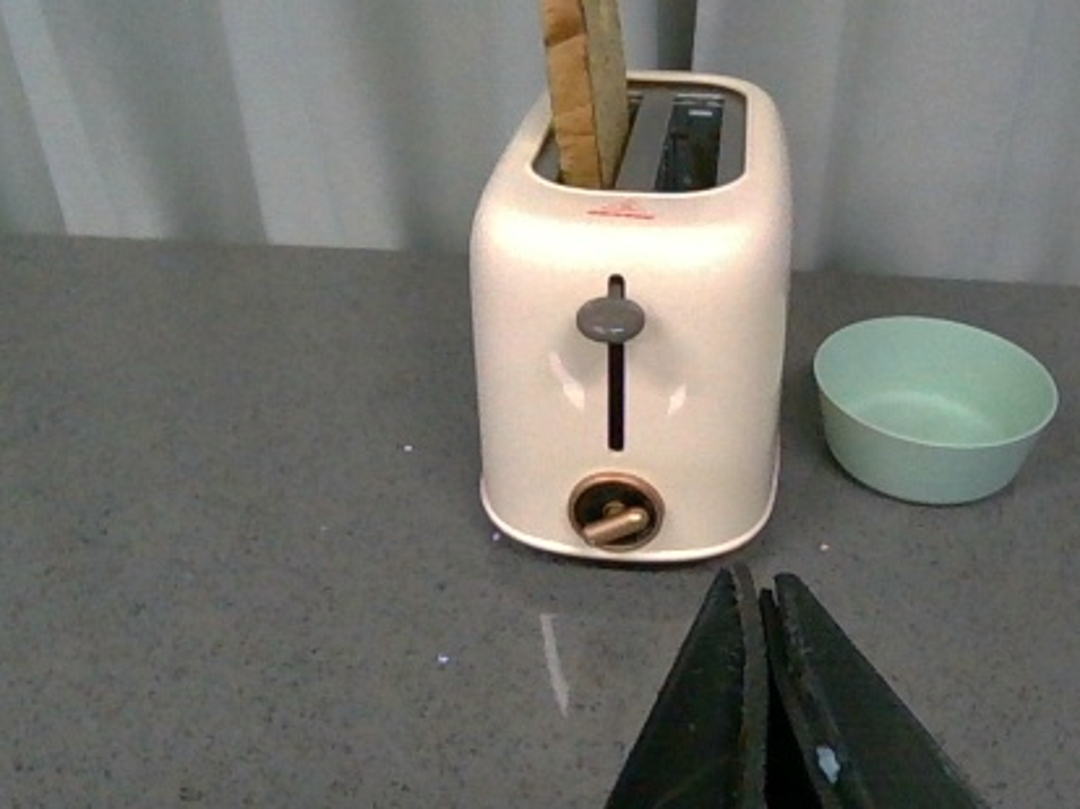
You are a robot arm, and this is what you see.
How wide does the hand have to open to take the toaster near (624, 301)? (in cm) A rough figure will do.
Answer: approximately 12 cm
